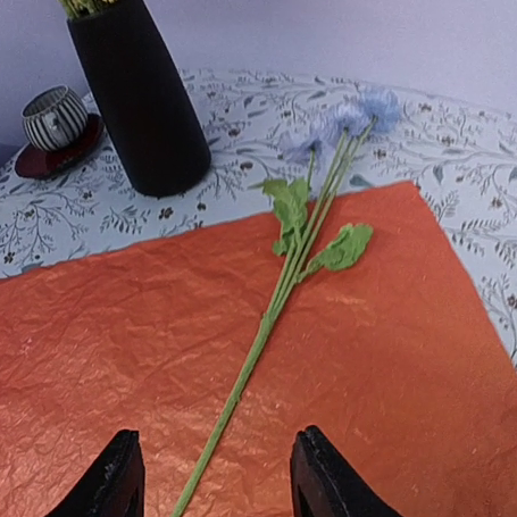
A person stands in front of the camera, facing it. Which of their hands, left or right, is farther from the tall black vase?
left
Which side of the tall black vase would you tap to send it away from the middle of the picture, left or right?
right
